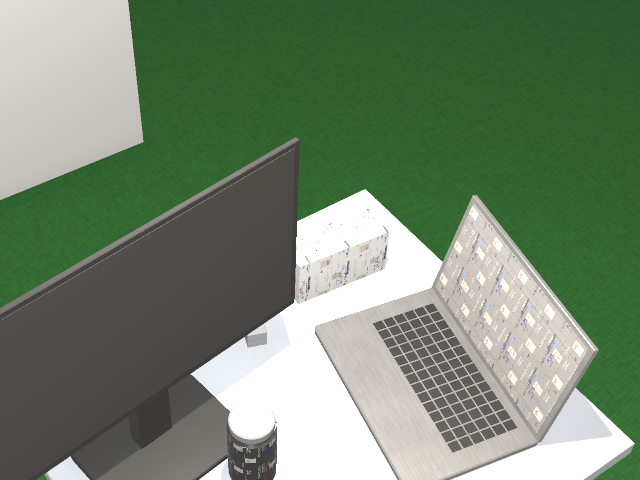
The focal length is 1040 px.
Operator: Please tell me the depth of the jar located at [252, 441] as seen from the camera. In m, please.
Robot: 1.39
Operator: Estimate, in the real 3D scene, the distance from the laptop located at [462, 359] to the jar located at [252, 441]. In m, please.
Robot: 0.41
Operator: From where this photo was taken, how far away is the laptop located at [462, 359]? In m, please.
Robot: 1.64
